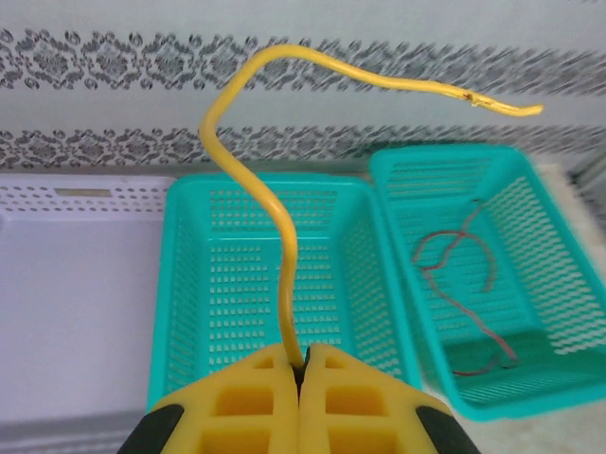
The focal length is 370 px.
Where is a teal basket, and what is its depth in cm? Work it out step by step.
Pixel: (543, 305)
Edges: (466, 145), (534, 414)
Apparent size = √((534 - 466)² + (414 - 145)²) = 277 px
Actual size ≈ 36.2 cm
Depth = focal length · actual size / apparent size = 370 · 36.2 / 277 = 48.4 cm
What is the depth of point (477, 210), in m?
0.618
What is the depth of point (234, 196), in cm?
48.0
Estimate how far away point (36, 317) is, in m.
0.447
